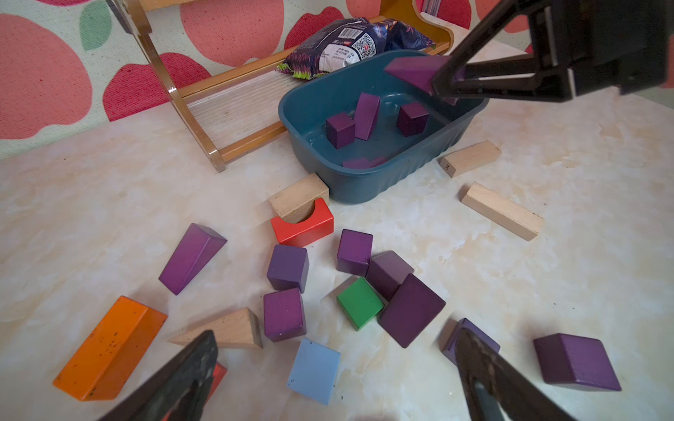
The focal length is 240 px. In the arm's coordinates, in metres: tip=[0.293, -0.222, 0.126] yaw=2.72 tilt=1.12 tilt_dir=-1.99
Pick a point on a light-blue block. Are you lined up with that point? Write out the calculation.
Light-blue block: pixel (317, 360)
Spot straight below the gripper: (334, 363)
Gap right in the image ≈ -0.012 m
Gap up in the image ≈ 0.001 m
Image right, in the arm's axes = (cos(yaw), sin(yaw)) = (cos(2.72), sin(2.72)) = (-0.912, 0.409)
Image up, in the arm's axes = (-sin(yaw), cos(yaw)) = (-0.409, -0.912)
Move = gap right * image right + gap up * image up = -0.012 * (-0.912, 0.409) + 0.001 * (-0.409, -0.912) = (0.011, -0.006) m
New position = tip + move = (0.293, -0.222) + (0.011, -0.006) = (0.304, -0.228) m
Length of the move = sqrt(0.011^2 + (-0.006)^2) = 0.013 m
Lined up (within 0.02 m)? 0.013 < 0.02, so yes
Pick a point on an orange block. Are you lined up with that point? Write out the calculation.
Orange block: pixel (94, 374)
Spot straight below the gripper: (334, 363)
Gap right in the image ≈ -0.165 m
Gap up in the image ≈ -0.006 m
Image right, in the arm's axes = (cos(yaw), sin(yaw)) = (cos(2.72), sin(2.72)) = (-0.912, 0.409)
Image up, in the arm's axes = (-sin(yaw), cos(yaw)) = (-0.409, -0.912)
Move = gap right * image right + gap up * image up = -0.165 * (-0.912, 0.409) + (-0.006) * (-0.409, -0.912) = (0.153, -0.062) m
New position = tip + move = (0.293, -0.222) + (0.153, -0.062) = (0.446, -0.284) m
Length of the move = sqrt(0.153^2 + (-0.062)^2) = 0.165 m
Lined up (within 0.02 m)? 0.165 >= 0.02, so no
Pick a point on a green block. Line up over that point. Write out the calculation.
Green block: pixel (361, 304)
Spot straight below the gripper: (334, 363)
Gap right in the image ≈ 0.024 m
Gap up in the image ≈ 0.040 m
Image right, in the arm's axes = (cos(yaw), sin(yaw)) = (cos(2.72), sin(2.72)) = (-0.912, 0.409)
Image up, in the arm's axes = (-sin(yaw), cos(yaw)) = (-0.409, -0.912)
Move = gap right * image right + gap up * image up = 0.024 * (-0.912, 0.409) + 0.040 * (-0.409, -0.912) = (-0.038, -0.027) m
New position = tip + move = (0.293, -0.222) + (-0.038, -0.027) = (0.255, -0.249) m
Length of the move = sqrt((-0.038)^2 + (-0.027)^2) = 0.047 m
Lined up already (within 0.02 m)? 0.047 >= 0.02, so no
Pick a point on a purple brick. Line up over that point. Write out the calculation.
Purple brick: pixel (202, 241)
Spot straight below the gripper: (334, 363)
Gap right in the image ≈ -0.125 m
Gap up in the image ≈ 0.094 m
Image right, in the arm's axes = (cos(yaw), sin(yaw)) = (cos(2.72), sin(2.72)) = (-0.912, 0.409)
Image up, in the arm's axes = (-sin(yaw), cos(yaw)) = (-0.409, -0.912)
Move = gap right * image right + gap up * image up = -0.125 * (-0.912, 0.409) + 0.094 * (-0.409, -0.912) = (0.076, -0.137) m
New position = tip + move = (0.293, -0.222) + (0.076, -0.137) = (0.369, -0.359) m
Length of the move = sqrt(0.076^2 + (-0.137)^2) = 0.157 m
Lined up already (within 0.02 m)? 0.157 >= 0.02, so no
